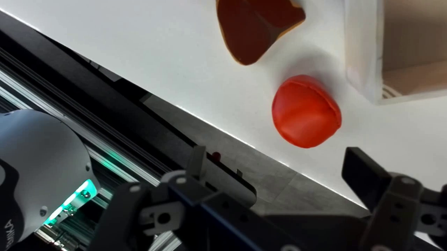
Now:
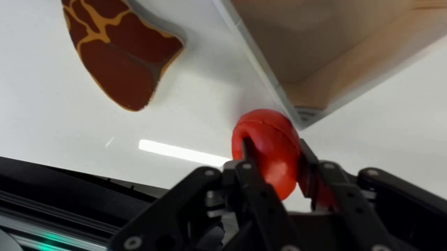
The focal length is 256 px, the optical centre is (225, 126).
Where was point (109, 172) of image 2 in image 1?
[198, 112]
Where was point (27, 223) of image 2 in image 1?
[101, 139]
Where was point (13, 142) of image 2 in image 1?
[131, 65]
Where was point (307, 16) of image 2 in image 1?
[423, 18]
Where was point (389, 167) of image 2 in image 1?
[442, 178]
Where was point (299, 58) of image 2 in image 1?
[401, 55]
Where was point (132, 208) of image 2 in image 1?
[184, 154]
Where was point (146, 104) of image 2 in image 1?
[255, 61]
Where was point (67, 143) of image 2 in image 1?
[174, 78]
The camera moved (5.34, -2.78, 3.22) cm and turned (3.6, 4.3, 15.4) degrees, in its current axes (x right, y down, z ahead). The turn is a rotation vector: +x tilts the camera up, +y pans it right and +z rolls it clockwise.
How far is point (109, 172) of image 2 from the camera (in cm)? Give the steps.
In image 1: (198, 112)
Lens distortion: small
Corrected for the turn = (198, 112) rotated by (-3.6, -4.3, -15.4) degrees = (178, 138)
Disparity in x = 178 - 109 = 69 px
Pixels from centre = 178 - 225 = -47 px
Depth = (focal length * move right - pixels from centre * move ahead) / disparity = (256 * 5.34 - (-47) * 3.22) / 69 = (1367.04 - (-151.34)) / 69 = 1518.38 / 69 = 22.0 cm
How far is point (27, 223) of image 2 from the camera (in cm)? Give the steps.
In image 1: (101, 139)
Lens distortion: small
Corrected for the turn = (101, 139) rotated by (-3.6, -4.3, -15.4) degrees = (86, 193)
Disparity in x = 86 - 27 = 59 px
Pixels from centre = 86 - 225 = -139 px
Depth = (focal length * move right - pixels from centre * move ahead) / disparity = (256 * 5.34 - (-139) * 3.22) / 59 = (1367.04 - (-447.58)) / 59 = 1814.62 / 59 = 30.8 cm
